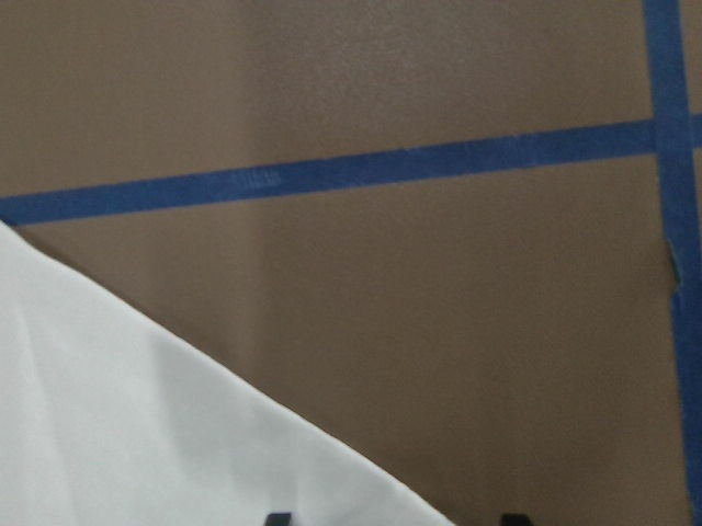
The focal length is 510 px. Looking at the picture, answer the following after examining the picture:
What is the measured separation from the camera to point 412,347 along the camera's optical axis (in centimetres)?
15.4

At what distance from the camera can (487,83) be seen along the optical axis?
0.152 m

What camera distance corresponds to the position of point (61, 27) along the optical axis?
0.165 m

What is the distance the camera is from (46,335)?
16.4 centimetres

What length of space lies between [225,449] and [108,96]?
0.390ft

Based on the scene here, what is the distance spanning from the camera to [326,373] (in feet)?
0.515

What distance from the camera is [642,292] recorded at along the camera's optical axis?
14.8 cm

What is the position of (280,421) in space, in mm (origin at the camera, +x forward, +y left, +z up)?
(156, 22, -49)

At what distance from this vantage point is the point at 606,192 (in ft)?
0.488

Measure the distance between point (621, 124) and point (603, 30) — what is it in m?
0.028

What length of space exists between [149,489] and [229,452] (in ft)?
0.095

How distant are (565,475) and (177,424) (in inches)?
4.69

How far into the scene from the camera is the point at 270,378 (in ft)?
0.522

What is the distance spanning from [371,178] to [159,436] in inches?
4.13

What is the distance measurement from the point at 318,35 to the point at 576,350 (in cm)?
12.3

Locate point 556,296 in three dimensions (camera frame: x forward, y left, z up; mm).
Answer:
(150, -60, -10)

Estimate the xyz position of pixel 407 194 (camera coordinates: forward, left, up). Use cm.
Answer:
(15.5, -1.7, 2.0)

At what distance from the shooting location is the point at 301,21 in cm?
15.8
